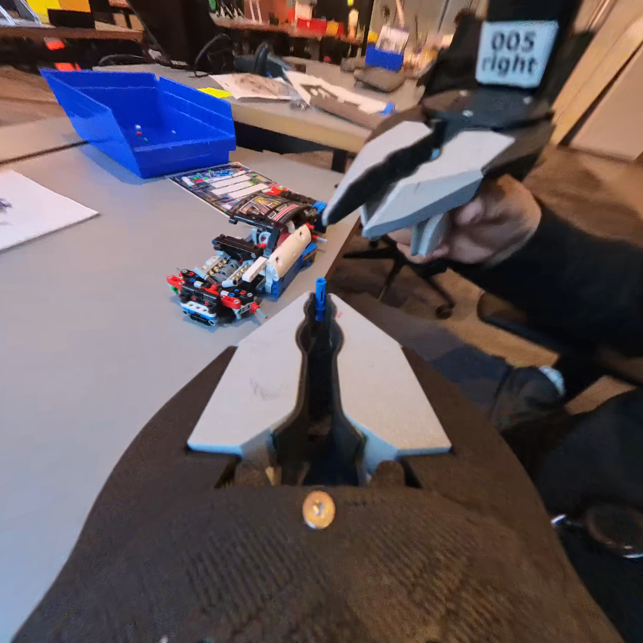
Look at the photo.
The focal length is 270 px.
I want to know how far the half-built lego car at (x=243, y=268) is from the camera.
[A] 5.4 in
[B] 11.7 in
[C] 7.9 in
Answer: [B]
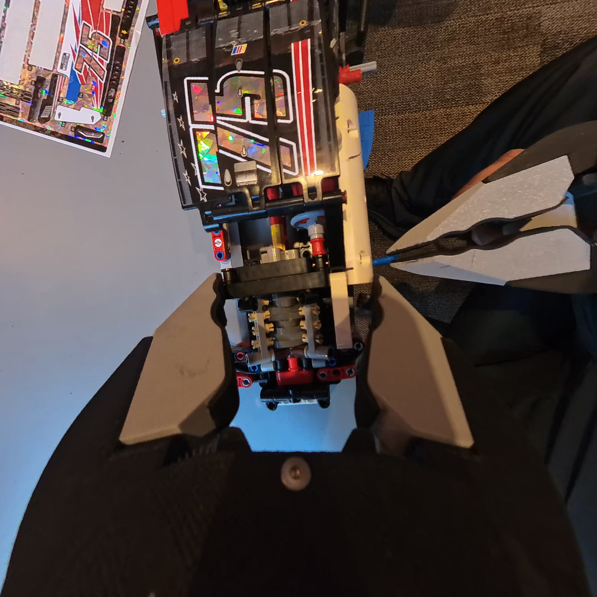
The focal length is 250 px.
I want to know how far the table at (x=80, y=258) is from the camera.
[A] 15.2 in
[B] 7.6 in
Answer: [B]
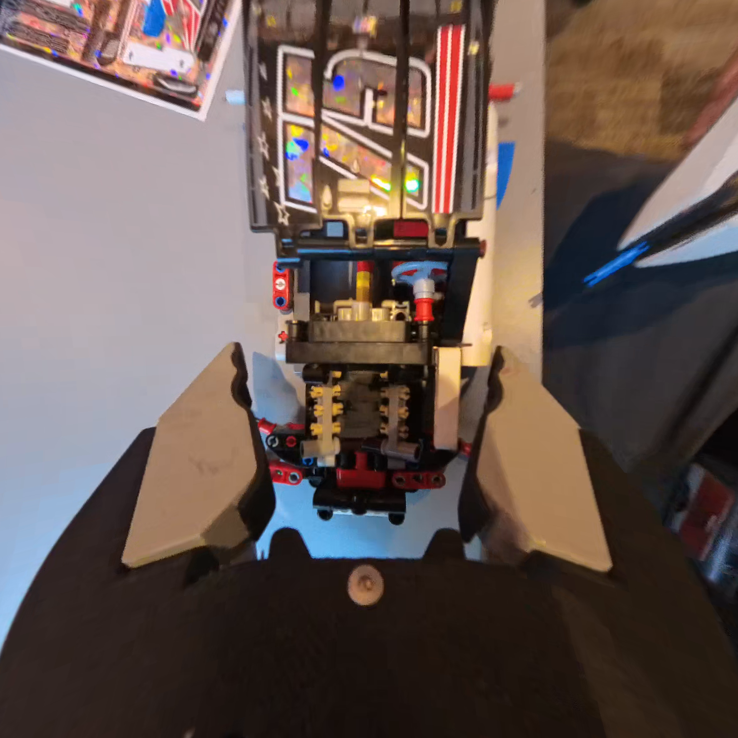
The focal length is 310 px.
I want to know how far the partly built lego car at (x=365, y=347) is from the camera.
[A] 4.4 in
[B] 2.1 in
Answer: [A]
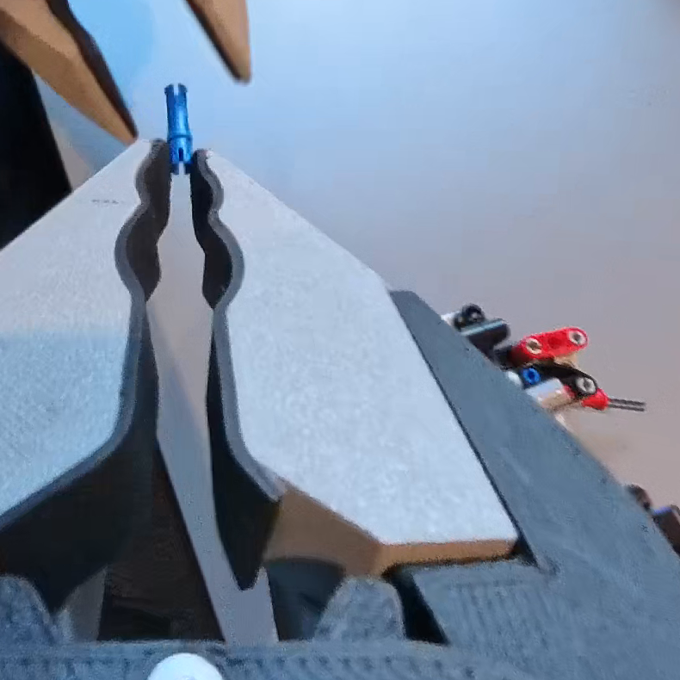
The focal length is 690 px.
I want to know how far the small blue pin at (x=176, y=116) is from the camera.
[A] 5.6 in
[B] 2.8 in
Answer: [A]
